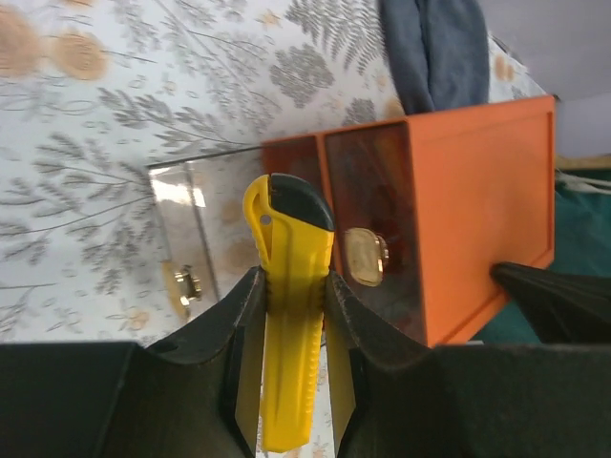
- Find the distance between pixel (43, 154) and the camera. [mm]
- The camera is 219 mm from pixel (43, 154).
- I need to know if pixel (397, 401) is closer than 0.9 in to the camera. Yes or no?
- no
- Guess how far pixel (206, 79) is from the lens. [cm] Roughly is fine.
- Depth: 28 cm.
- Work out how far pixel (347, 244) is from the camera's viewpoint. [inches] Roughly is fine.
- It's 10 in away.
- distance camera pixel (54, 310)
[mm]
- Depth: 230 mm.
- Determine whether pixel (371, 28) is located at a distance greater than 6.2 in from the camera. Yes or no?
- yes
